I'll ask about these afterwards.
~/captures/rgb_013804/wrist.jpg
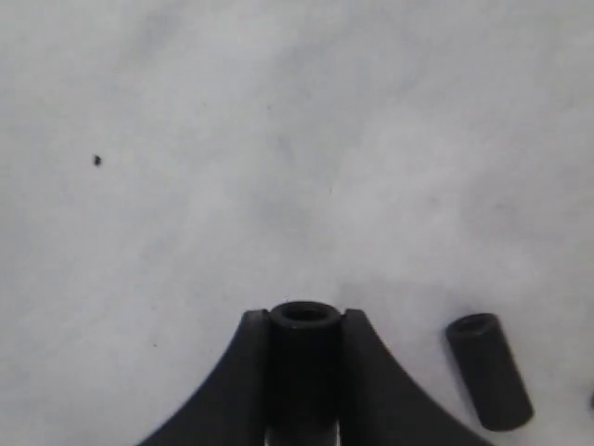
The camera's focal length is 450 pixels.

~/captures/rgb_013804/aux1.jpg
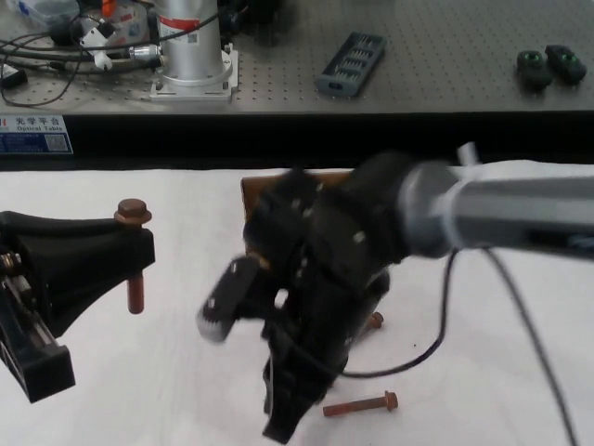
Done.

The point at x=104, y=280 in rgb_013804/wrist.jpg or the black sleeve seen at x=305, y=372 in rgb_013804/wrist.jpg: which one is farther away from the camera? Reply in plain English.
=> Comparing the point at x=104, y=280 in rgb_013804/wrist.jpg with the black sleeve seen at x=305, y=372 in rgb_013804/wrist.jpg, the object at greater depth is the point at x=104, y=280 in rgb_013804/wrist.jpg.
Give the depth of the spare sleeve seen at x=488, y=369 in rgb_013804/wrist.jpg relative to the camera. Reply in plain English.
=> From the look of it, the spare sleeve seen at x=488, y=369 in rgb_013804/wrist.jpg is 5 inches from the camera.
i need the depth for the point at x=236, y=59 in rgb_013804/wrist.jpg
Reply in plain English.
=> Along the camera's viewing axis, the point at x=236, y=59 in rgb_013804/wrist.jpg is 5 inches out.
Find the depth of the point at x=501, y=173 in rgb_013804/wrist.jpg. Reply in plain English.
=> The point at x=501, y=173 in rgb_013804/wrist.jpg lies at roughly 5 inches from the camera.
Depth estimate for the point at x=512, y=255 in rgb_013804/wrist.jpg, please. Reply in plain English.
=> The distance from the camera to the point at x=512, y=255 in rgb_013804/wrist.jpg is 5 inches.
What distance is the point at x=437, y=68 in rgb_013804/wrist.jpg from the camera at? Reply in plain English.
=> The point at x=437, y=68 in rgb_013804/wrist.jpg sits 5 inches from the camera.
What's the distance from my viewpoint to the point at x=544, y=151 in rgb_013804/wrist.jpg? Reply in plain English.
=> The estimated depth of the point at x=544, y=151 in rgb_013804/wrist.jpg from the camera is 5 inches.
